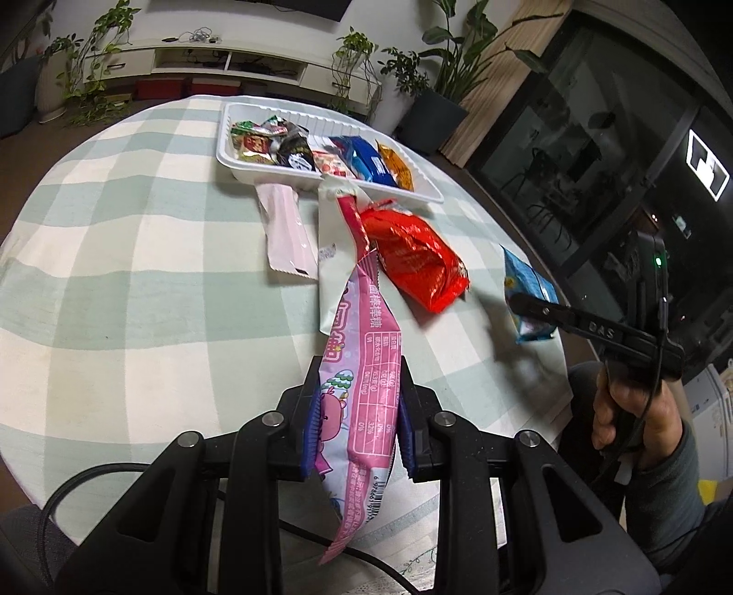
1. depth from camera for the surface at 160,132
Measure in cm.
24.7 cm
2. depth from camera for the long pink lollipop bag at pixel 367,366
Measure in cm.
10.0 cm
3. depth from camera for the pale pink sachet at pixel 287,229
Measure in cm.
22.1 cm
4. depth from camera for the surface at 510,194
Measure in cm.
253.1 cm
